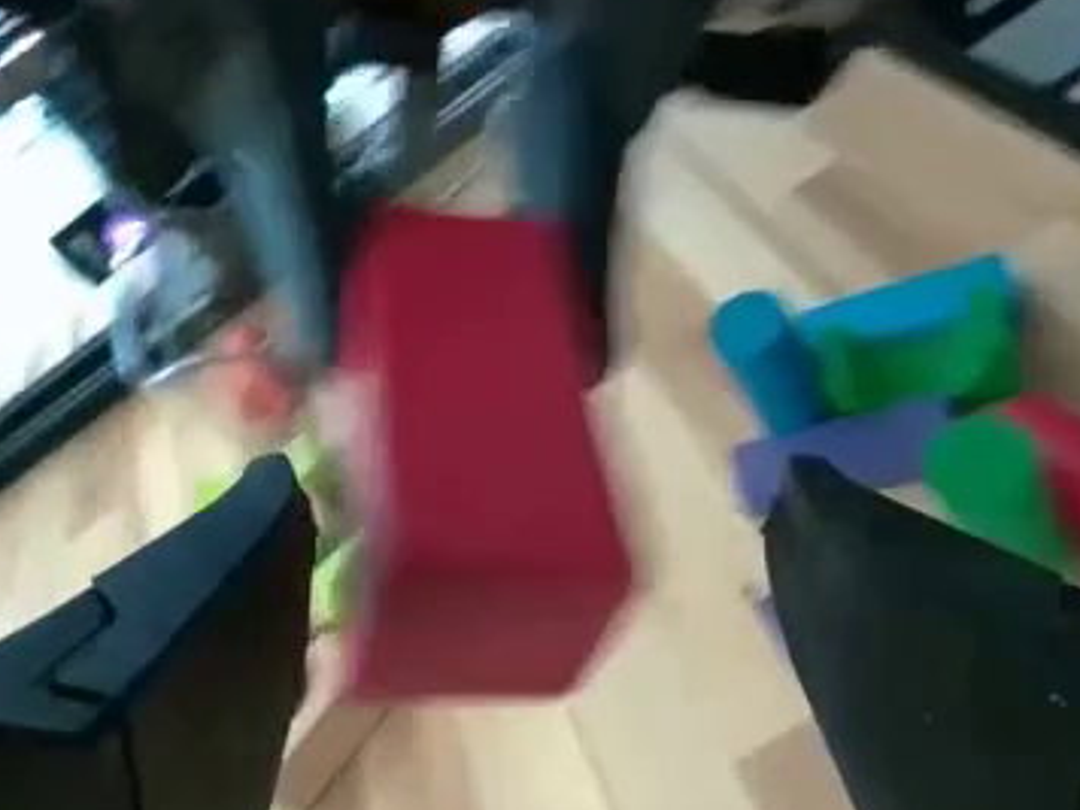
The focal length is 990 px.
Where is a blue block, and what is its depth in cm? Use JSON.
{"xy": [762, 350], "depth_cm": 32.8}
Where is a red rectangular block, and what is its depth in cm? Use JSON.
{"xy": [492, 587], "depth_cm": 9.8}
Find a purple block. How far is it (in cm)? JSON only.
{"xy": [872, 447], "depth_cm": 33.3}
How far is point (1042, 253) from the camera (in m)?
0.360
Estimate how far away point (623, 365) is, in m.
0.445
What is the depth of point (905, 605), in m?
0.078
